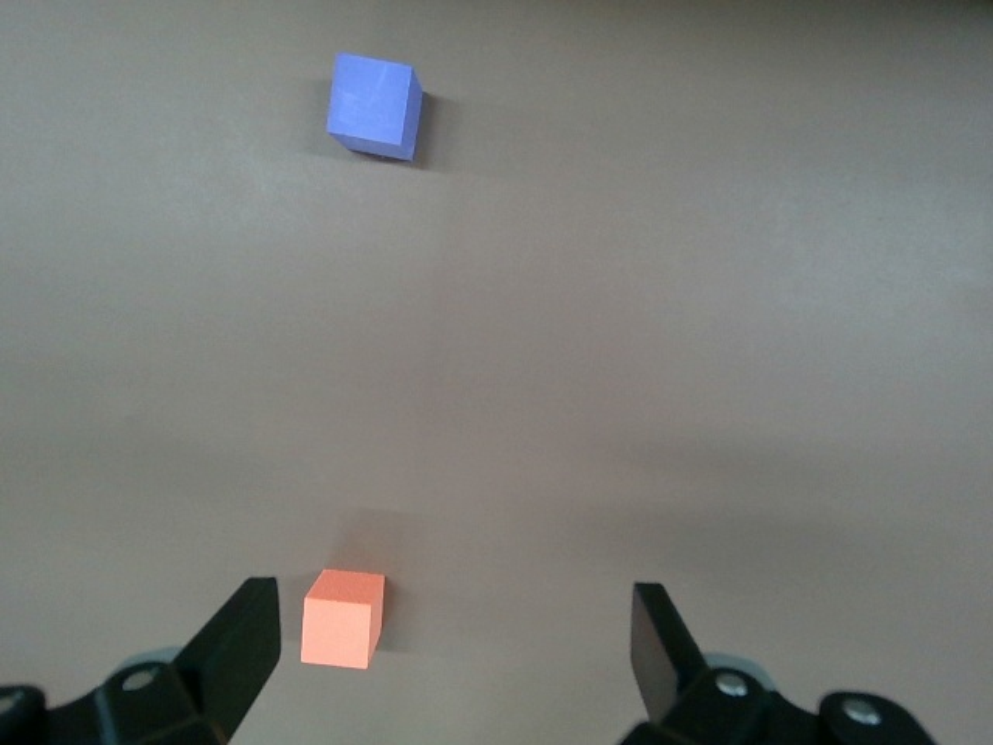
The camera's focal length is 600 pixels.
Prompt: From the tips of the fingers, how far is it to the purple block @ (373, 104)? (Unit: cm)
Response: 41.0 cm

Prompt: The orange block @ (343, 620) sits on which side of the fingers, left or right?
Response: Left

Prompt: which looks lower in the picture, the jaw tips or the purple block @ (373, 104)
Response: The jaw tips

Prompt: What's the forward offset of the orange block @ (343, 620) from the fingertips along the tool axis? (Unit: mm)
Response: 347 mm

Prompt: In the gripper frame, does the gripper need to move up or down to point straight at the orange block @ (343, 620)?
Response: Down

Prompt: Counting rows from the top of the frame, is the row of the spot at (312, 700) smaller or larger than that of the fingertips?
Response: Larger

